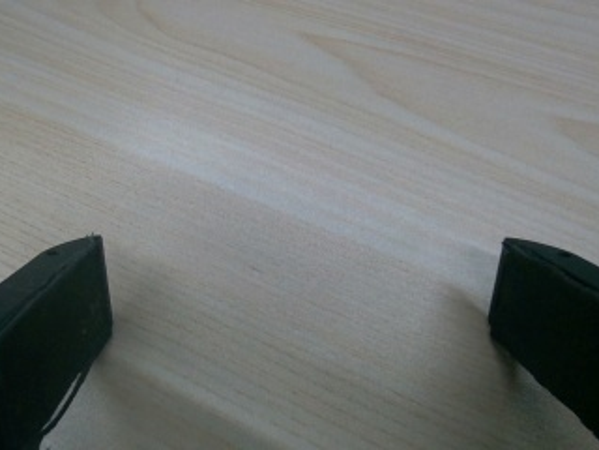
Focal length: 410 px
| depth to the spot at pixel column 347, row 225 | 11.1 centimeters. |
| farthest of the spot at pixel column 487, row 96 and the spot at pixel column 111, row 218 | The spot at pixel column 487, row 96. |
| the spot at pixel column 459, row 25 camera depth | 15.4 centimeters. |
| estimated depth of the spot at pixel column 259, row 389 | 9.0 centimeters. |
